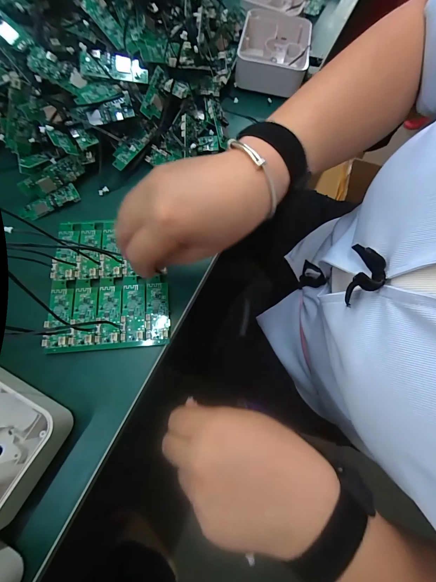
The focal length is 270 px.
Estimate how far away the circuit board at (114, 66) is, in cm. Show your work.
Endpoints: (80, 62), (148, 71)
Physical size ≈ 7.6 cm
Size in the image = √((148 - 80)² + (71 - 62)²) = 69 px
Distance from the camera = focal length · physical size / size in the image = 270 · 7.6 / 69 = 29.7 cm
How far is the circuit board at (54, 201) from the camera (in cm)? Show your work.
Endpoints: (23, 216), (77, 190)
Physical size ≈ 7.0 cm
Size in the image = √((77 - 23)² + (216 - 190)²) = 60 px
Distance from the camera = focal length · physical size / size in the image = 270 · 7.0 / 60 = 31.5 cm
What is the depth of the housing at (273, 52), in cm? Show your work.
Endpoints: (282, 13), (264, 94)
Physical size ≈ 12.6 cm
Size in the image = √((282 - 264)² + (94 - 13)²) = 83 px
Distance from the camera = focal length · physical size / size in the image = 270 · 12.6 / 83 = 41.0 cm
